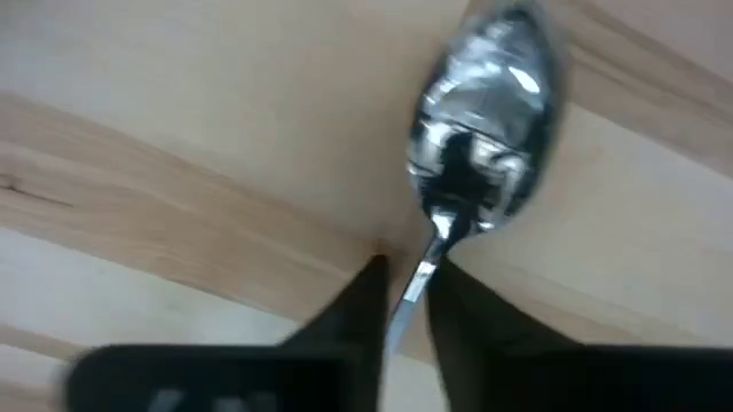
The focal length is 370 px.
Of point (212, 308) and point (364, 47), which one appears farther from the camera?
point (212, 308)

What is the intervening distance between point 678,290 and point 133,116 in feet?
0.600

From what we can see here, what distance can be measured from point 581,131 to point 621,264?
50 mm

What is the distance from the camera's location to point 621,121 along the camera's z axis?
0.341 ft

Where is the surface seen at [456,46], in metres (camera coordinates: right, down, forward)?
(0.022, -0.041, 0.092)

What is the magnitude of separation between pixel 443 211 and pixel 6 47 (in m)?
0.124

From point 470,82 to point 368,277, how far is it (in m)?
0.054

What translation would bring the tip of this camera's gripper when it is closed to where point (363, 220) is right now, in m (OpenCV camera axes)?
(-0.012, -0.015, 0.007)

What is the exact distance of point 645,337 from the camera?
134mm

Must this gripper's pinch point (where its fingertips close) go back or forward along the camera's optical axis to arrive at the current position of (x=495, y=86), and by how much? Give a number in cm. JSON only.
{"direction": "back", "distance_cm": 1.9}

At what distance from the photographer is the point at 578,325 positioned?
13.2 cm

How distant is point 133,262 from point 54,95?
5.4cm

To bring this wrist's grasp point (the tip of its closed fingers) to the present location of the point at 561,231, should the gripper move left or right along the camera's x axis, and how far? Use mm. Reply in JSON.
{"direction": "right", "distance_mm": 51}

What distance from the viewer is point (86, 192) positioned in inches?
4.43

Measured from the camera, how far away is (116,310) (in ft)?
0.426

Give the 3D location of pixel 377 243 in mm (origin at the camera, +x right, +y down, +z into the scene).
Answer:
(2, 11, 119)

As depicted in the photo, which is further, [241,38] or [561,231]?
[561,231]

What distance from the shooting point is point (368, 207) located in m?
0.114

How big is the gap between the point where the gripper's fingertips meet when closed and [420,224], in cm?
1.6

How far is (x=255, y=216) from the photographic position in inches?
4.55

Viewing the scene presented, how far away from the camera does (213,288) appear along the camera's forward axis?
4.96 inches

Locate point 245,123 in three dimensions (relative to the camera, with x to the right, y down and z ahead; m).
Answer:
(-0.035, -0.024, 0.104)

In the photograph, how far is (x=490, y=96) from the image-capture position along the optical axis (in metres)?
0.091

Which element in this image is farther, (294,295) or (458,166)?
(294,295)

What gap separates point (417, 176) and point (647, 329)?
108mm
